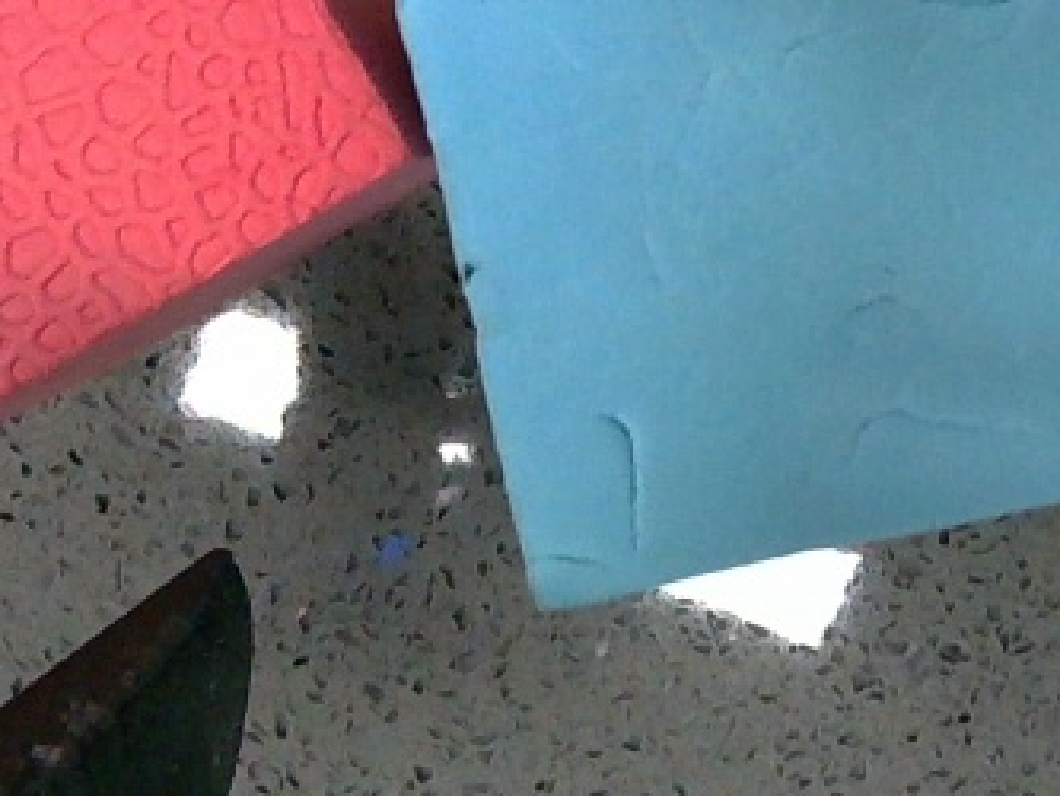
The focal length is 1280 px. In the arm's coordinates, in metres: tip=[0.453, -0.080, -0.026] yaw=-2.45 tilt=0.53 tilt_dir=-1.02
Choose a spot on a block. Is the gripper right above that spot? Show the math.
Block: pixel (806, 132)
Going straight down, the gripper lands at: (765, 589)
Error right in the picture: about 0.002 m
Error up in the picture: about 0.039 m
Picture right, in the arm's axes = (cos(yaw), sin(yaw)) = (cos(-2.45), sin(-2.45)) = (-0.770, -0.638)
Picture up, in the arm's axes = (-sin(yaw), cos(yaw)) = (0.638, -0.770)
Move = error right * picture right + error up * picture up = 0.002 * (-0.770, -0.638) + 0.039 * (0.638, -0.770) = (0.023, -0.031) m
Target = tip + move = (0.453, -0.080) + (0.023, -0.031) = (0.476, -0.111) m
Length of the move = sqrt(0.023^2 + (-0.031)^2) = 0.039 m
Lined up (within 0.02 m)? 0.039 >= 0.02, so no
